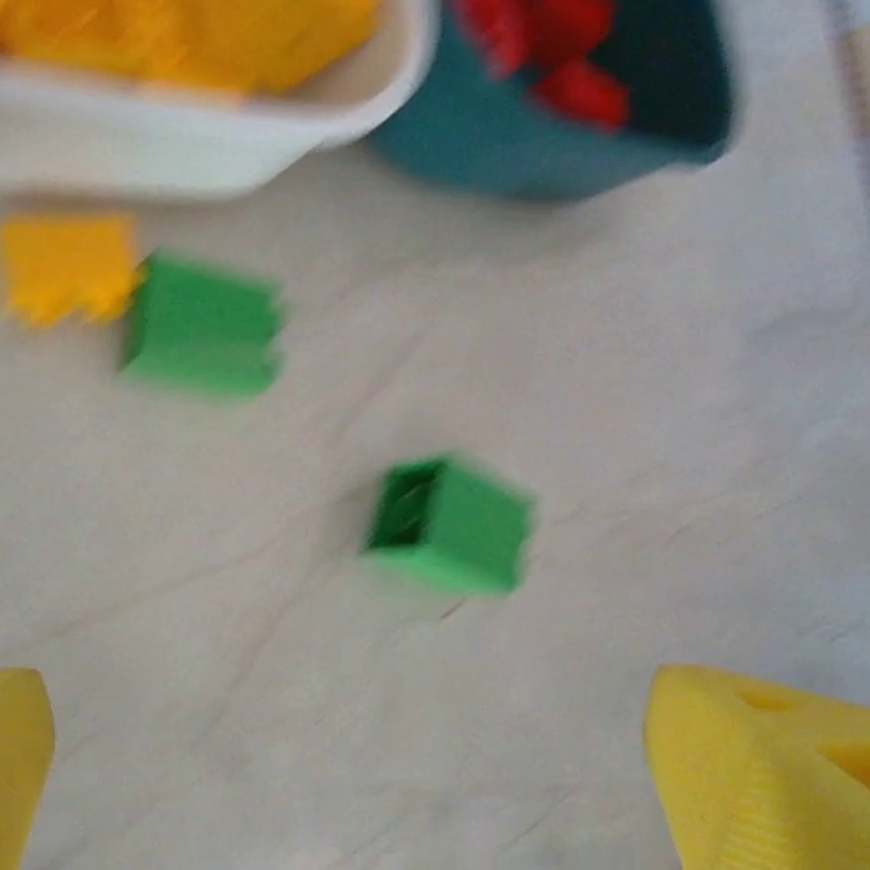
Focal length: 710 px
Hey, is the yellow lego at (66, 267) within 3.6 in of your fingertips right now? (yes/no)
=> no
The red-filled teal tub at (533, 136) vs. the green lego at (202, 323) — which is nearer the gripper?
=> green lego
